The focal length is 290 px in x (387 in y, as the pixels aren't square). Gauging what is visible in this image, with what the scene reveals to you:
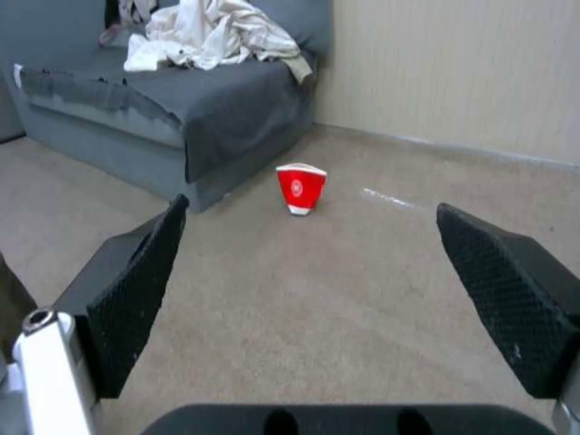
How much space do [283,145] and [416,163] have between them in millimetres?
516

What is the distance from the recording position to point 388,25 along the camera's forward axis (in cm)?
113.2

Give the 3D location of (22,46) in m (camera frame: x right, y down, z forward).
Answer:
(-1.268, -0.619, 1.371)

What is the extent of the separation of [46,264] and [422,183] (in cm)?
114.1

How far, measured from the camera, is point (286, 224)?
34.19 inches

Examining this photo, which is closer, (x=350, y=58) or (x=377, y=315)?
(x=377, y=315)

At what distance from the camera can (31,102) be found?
4.347ft

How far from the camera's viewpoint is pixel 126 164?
107.0 centimetres

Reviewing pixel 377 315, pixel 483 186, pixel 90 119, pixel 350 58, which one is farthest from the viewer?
pixel 350 58

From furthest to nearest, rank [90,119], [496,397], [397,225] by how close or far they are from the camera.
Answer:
[90,119] > [397,225] > [496,397]

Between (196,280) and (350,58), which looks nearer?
(196,280)

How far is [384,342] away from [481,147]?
2.848ft

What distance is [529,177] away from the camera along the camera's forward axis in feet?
3.187

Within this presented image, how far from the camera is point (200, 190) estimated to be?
0.893 metres

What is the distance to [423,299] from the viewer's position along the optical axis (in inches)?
24.86

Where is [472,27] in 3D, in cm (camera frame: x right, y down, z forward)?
(62.6, -50.1, 100.3)

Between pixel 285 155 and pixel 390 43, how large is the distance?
1.733 ft

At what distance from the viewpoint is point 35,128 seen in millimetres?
1479

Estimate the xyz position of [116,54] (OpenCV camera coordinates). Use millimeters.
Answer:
(-816, -586, 1362)

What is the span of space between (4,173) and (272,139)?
1184 mm

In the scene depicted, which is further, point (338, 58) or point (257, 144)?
point (338, 58)

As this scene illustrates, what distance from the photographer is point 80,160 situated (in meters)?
1.304

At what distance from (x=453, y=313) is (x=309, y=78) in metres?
0.834
